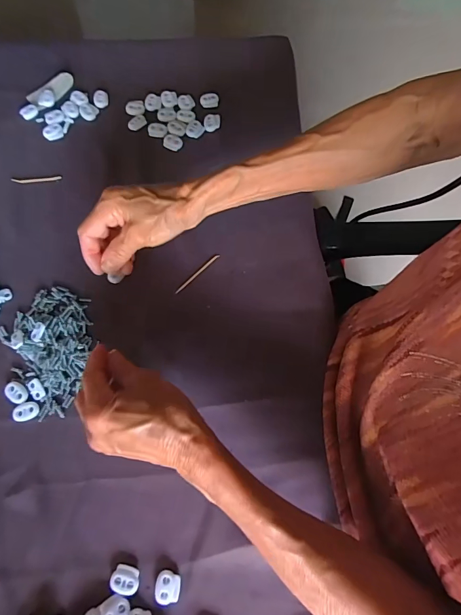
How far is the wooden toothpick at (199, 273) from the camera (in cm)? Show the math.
Edge pixels: (175, 293), (218, 254)
Actual span ≈ 6.1 cm
Span in pixels = √((218 − 175)² + (293 − 254)²) = 58 px
Focal length ≈ 390 px
Depth = focal length × actual span ÷ span in pixels = 390 × 6.1 ÷ 58 = 41.0 cm
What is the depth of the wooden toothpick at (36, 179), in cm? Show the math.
Edge pixels: (11, 181), (62, 178)
Actual span ≈ 5.7 cm
Span in pixels = √((62 − 11)² + (181 − 178)²) = 51 px
Depth = focal length × actual span ÷ span in pixels = 390 × 5.7 ÷ 51 = 43.6 cm
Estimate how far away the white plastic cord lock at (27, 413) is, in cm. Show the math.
Edge pixels: (12, 416), (39, 407)
Actual span ≈ 2.6 cm
Span in pixels = √((39 − 12)² + (416 − 407)²) = 28 px
Depth = focal length × actual span ÷ span in pixels = 390 × 2.6 ÷ 28 = 36.2 cm
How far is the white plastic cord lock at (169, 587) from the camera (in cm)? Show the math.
Edge pixels: (167, 569), (167, 605)
Actual span ≈ 2.9 cm
Span in pixels = 605 − 569 = 36 px
Depth = focal length × actual span ÷ span in pixels = 390 × 2.9 ÷ 36 = 31.4 cm
